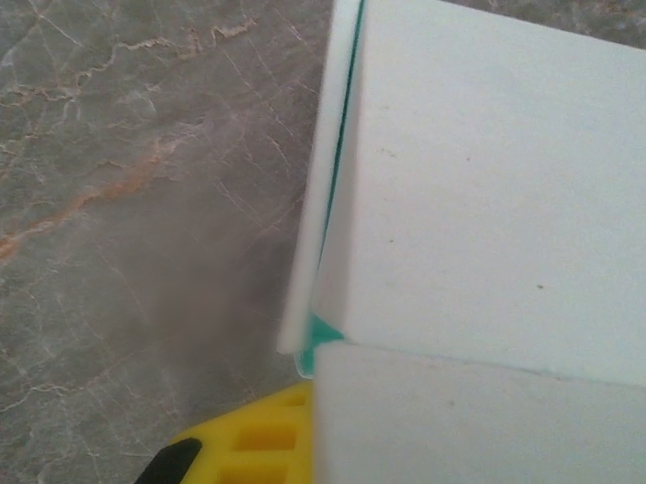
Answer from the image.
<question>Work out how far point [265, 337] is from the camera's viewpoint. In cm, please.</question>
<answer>13.8 centimeters.</answer>
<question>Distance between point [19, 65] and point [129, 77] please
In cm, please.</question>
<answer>Estimated: 3.5 centimeters.</answer>
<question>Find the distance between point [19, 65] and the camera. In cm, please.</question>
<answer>Around 13.3 centimeters.</answer>
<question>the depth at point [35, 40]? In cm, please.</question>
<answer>Around 13.4 centimeters.</answer>
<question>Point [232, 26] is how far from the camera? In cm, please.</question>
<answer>Somewhere near 14.4 centimeters.</answer>
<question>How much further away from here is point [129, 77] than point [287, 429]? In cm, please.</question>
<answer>7.4 centimeters more distance.</answer>
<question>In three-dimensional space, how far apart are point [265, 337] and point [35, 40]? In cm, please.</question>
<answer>Estimated: 12.9 centimeters.</answer>
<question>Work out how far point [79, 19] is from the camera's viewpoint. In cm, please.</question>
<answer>13.7 centimeters.</answer>
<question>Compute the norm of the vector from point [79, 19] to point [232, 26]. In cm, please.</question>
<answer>That's roughly 5.2 centimeters.</answer>
